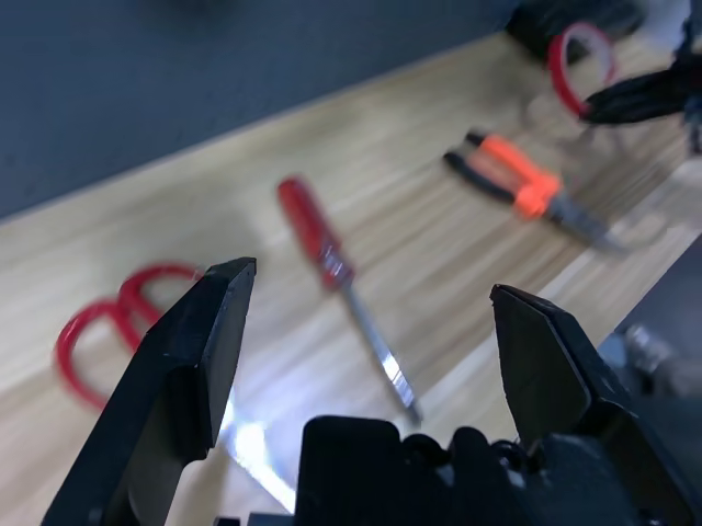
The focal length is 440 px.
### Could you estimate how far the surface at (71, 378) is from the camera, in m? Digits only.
0.229

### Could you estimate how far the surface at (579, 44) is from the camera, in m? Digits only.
0.438

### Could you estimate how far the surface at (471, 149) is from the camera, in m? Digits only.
0.356

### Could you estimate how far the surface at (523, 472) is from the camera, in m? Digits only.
0.061

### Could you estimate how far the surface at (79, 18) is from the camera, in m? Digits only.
0.201

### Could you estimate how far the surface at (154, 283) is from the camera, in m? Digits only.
0.266

